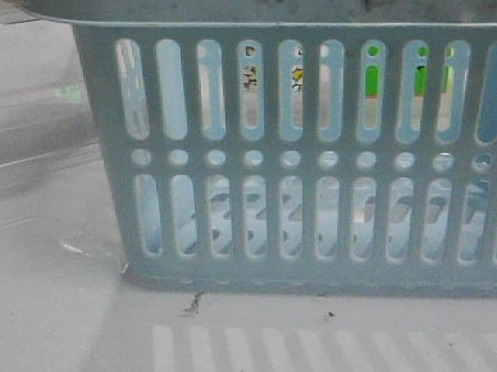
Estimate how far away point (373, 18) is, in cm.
26.2
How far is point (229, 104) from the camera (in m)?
0.305
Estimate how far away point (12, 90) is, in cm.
67.5
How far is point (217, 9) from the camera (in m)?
0.264
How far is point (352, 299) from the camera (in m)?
0.358
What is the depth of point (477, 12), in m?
0.261
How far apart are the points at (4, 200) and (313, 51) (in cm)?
29.0
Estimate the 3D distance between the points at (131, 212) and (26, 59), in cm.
50.7
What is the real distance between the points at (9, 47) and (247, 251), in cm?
60.3
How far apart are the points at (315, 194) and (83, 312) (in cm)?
14.6
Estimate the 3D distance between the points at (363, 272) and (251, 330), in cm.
6.8
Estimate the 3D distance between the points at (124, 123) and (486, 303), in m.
0.221
